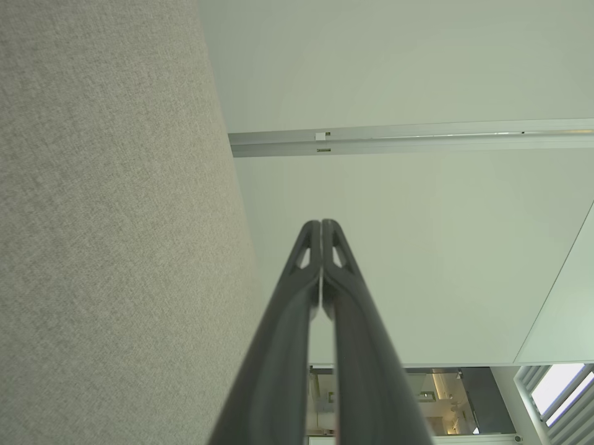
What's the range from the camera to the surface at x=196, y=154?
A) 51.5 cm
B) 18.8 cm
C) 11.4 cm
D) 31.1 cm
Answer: D
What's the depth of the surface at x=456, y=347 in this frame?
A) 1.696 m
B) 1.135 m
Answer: B
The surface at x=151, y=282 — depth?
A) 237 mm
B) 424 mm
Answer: A
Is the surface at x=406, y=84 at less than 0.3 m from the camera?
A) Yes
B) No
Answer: B
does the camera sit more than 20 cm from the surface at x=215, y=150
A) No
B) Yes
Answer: B
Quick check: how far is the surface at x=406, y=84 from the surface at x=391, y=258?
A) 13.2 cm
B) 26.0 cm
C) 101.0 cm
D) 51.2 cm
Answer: D
